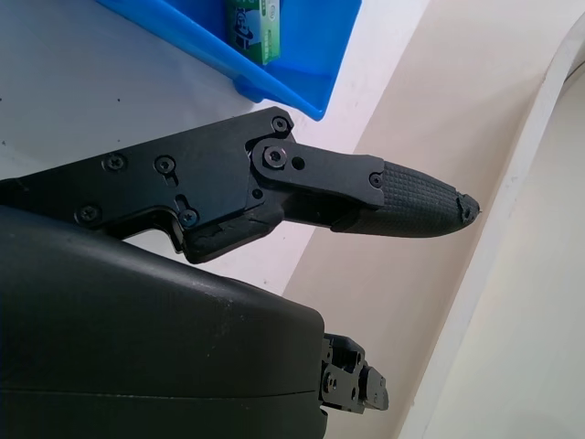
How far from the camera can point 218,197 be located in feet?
0.26

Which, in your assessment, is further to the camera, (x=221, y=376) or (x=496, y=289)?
(x=496, y=289)

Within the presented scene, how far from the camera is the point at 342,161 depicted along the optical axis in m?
0.09

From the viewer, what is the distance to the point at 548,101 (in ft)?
1.70

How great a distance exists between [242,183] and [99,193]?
0.03 metres

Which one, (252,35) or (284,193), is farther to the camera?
(252,35)

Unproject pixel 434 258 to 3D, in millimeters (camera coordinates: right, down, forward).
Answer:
(201, 56, 535)

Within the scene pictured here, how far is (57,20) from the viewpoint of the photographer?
0.583ft

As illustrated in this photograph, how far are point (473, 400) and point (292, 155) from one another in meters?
0.62

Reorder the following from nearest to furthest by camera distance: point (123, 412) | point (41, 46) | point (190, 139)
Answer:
point (123, 412), point (190, 139), point (41, 46)

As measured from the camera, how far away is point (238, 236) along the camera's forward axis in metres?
0.08

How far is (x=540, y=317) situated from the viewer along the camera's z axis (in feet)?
1.84

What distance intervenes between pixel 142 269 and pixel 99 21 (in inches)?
7.71

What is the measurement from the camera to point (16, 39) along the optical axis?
6.60 inches

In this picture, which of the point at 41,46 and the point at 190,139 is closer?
the point at 190,139

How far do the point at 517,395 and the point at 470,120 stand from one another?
16.97 inches

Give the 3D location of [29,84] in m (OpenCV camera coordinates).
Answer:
(-0.134, -0.068, 0.177)

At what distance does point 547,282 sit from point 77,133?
0.66 m

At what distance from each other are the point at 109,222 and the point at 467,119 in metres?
0.61

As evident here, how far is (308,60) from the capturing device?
0.30 meters

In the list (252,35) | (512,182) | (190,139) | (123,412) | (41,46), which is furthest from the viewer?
(512,182)

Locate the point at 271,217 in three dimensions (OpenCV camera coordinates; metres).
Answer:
(-0.007, -0.001, 0.084)

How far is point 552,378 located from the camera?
0.53 meters
